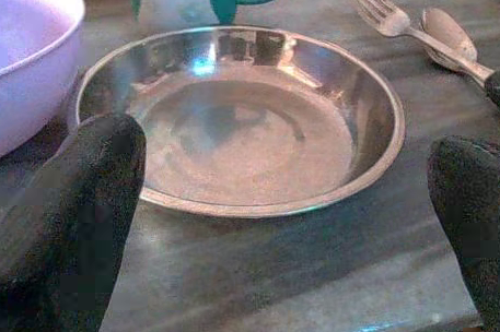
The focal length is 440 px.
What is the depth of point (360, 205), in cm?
20.2
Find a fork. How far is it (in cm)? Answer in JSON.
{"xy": [378, 9], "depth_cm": 37.2}
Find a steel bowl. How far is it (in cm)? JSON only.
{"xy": [266, 122], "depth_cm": 24.4}
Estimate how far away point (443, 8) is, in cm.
42.4
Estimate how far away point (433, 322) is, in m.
0.162
